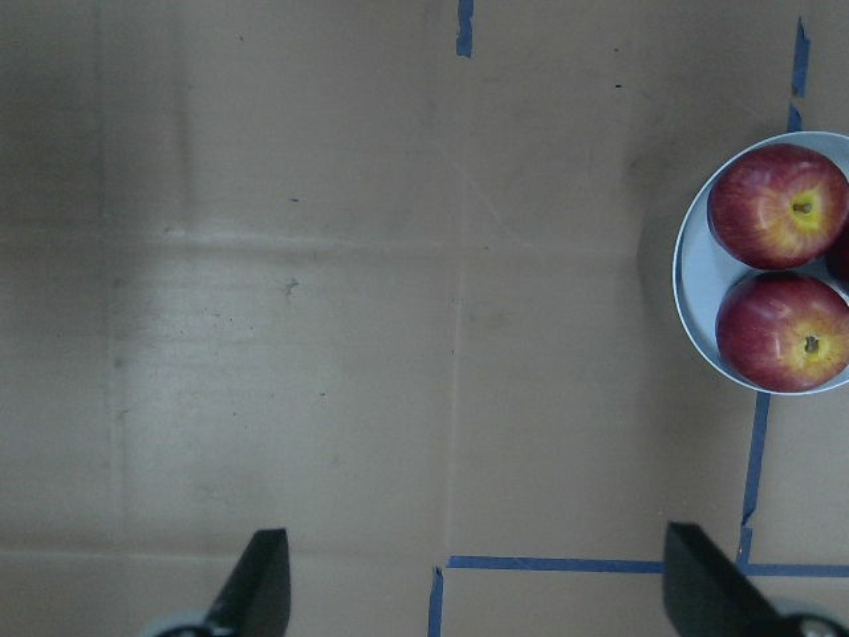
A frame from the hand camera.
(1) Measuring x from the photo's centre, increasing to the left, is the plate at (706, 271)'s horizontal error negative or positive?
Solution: negative
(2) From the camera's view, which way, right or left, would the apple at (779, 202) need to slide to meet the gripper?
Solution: left
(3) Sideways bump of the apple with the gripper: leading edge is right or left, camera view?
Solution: right
